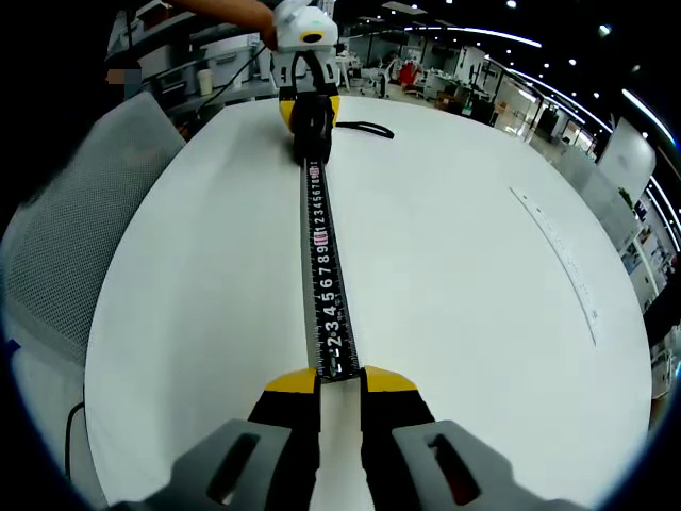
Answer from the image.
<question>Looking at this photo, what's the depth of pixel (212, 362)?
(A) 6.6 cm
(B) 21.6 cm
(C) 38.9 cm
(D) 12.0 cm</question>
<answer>(D)</answer>
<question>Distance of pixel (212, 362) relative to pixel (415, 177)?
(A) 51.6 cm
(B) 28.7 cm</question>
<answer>(B)</answer>
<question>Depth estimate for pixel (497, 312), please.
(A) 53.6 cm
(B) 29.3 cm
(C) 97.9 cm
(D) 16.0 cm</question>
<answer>(D)</answer>
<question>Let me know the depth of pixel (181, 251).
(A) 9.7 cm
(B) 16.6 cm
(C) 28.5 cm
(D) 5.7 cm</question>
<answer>(B)</answer>
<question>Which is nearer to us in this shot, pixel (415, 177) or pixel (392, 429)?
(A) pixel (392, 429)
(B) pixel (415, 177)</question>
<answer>(A)</answer>
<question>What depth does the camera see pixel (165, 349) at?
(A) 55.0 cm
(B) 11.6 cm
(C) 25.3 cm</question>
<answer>(B)</answer>
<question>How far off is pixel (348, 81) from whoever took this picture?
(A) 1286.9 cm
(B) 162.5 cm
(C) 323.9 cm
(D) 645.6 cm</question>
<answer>(C)</answer>
